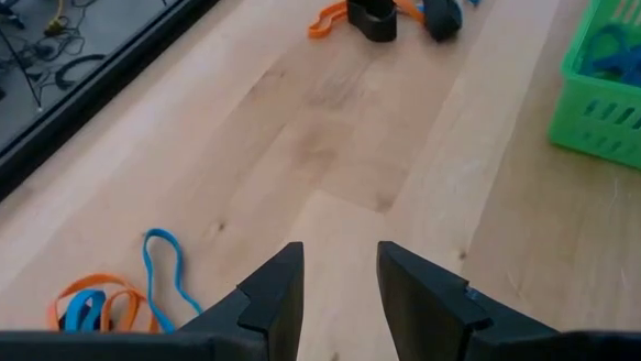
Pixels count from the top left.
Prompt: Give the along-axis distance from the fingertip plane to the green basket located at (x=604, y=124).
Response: Approximately 88 millimeters

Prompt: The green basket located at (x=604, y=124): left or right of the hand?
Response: Right

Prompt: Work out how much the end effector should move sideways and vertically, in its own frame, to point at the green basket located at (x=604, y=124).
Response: Right 142 millimeters, then up 31 millimeters

